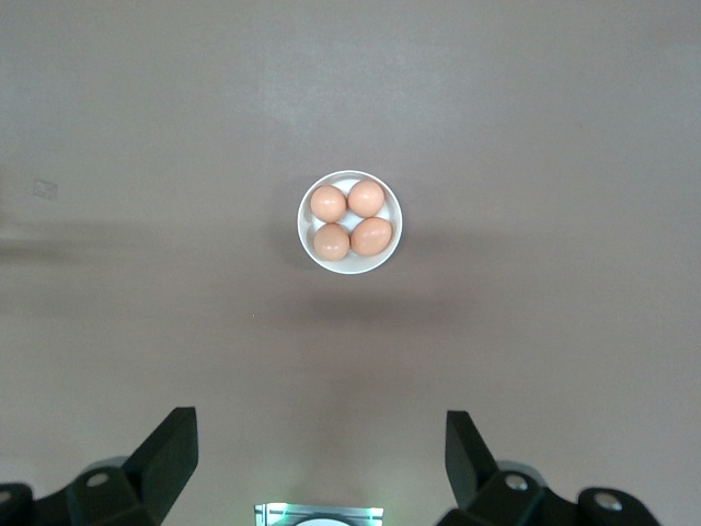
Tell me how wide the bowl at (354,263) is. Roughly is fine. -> Roughly 5 in.
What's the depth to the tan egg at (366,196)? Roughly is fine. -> Roughly 19 in.
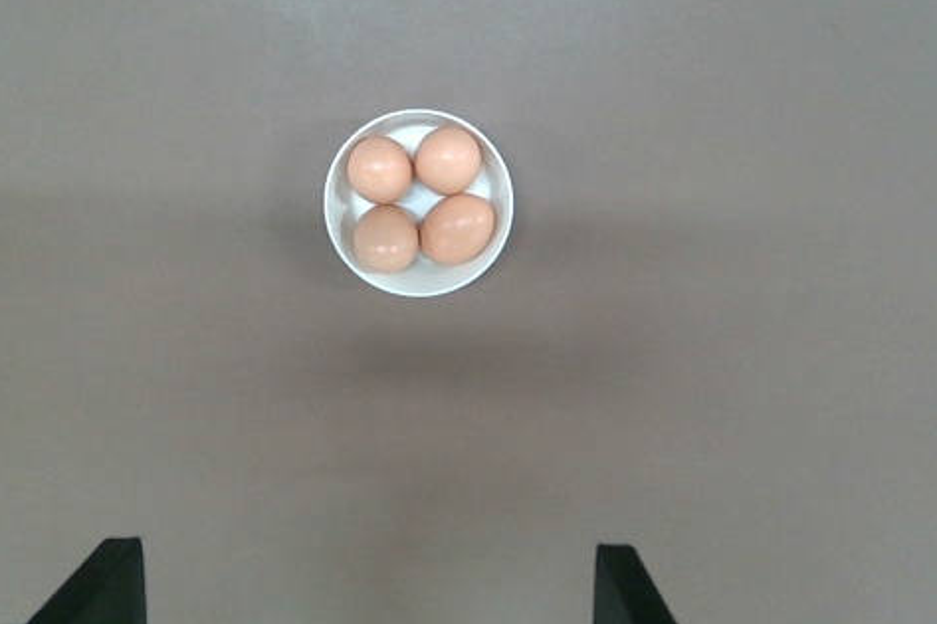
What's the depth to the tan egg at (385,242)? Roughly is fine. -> Roughly 19 in.
